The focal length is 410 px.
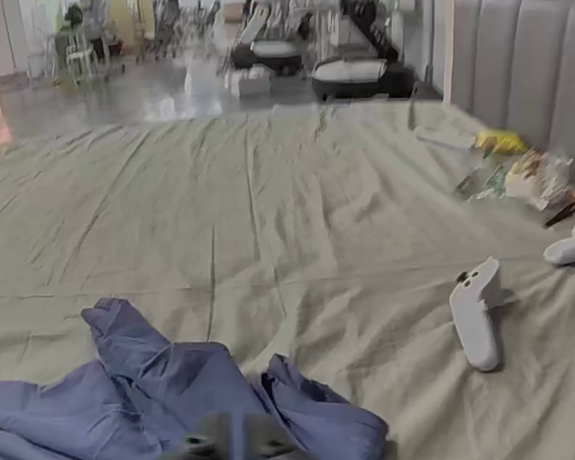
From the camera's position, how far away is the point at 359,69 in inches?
103.79

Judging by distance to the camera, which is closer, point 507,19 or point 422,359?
point 422,359

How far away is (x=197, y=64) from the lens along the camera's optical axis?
5.24m

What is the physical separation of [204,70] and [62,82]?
7.415 ft

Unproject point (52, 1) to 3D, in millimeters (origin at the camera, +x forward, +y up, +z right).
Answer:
(5710, 4100, -3991)

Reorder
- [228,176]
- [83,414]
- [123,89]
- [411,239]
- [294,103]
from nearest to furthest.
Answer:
[83,414], [411,239], [228,176], [294,103], [123,89]

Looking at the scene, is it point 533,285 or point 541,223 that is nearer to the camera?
point 533,285

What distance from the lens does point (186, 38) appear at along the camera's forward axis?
6.14m

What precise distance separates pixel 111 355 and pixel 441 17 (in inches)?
137.09

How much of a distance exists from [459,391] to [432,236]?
0.25m

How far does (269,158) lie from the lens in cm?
79.9

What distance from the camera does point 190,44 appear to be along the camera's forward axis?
616.6 cm

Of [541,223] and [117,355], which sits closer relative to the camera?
[117,355]

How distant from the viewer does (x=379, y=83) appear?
102.54 inches

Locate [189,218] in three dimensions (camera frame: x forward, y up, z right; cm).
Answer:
(60.1, 1.8, -14.5)

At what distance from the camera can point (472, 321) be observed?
38.0 centimetres

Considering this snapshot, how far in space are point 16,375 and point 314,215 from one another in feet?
1.45

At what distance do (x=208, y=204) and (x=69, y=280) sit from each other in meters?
0.25

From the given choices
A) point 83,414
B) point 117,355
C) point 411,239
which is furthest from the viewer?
point 411,239

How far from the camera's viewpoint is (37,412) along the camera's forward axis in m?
0.29

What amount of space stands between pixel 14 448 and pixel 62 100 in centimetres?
491.9

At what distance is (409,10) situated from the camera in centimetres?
333.2

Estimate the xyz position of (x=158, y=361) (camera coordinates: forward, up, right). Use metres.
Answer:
(0.324, -0.112, -0.107)
